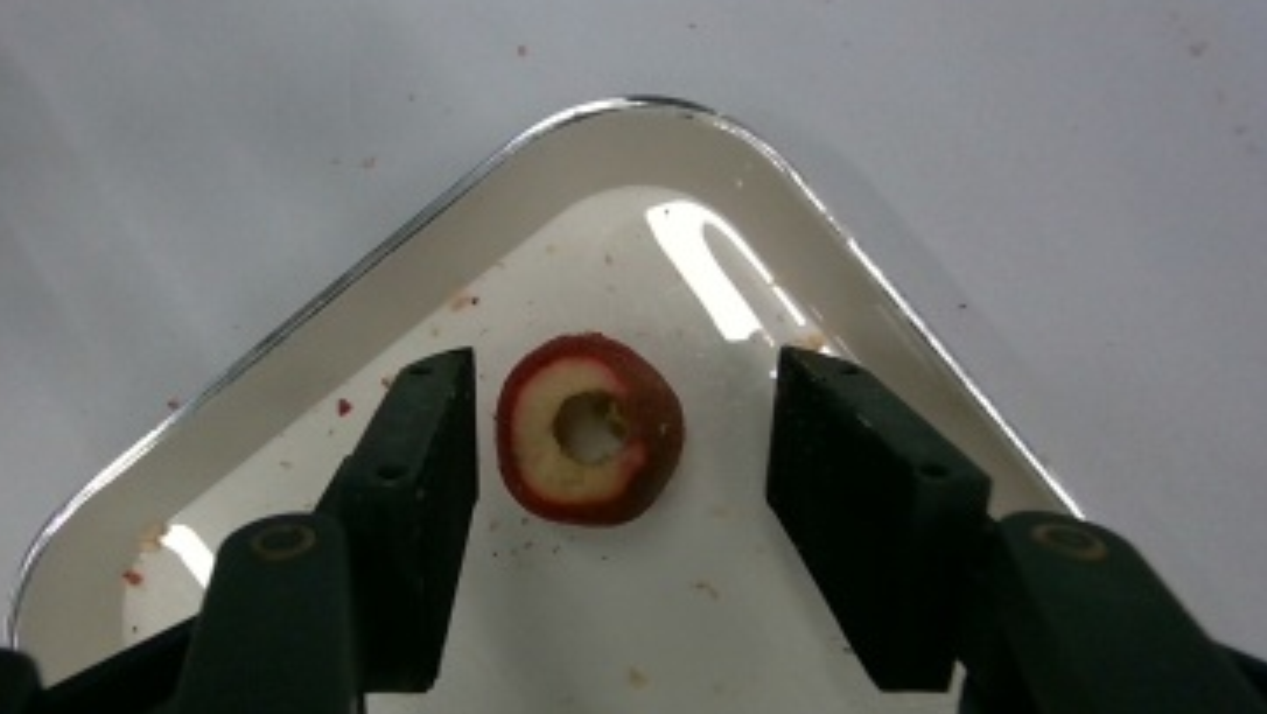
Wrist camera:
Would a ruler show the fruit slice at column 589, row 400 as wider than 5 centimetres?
Nope.
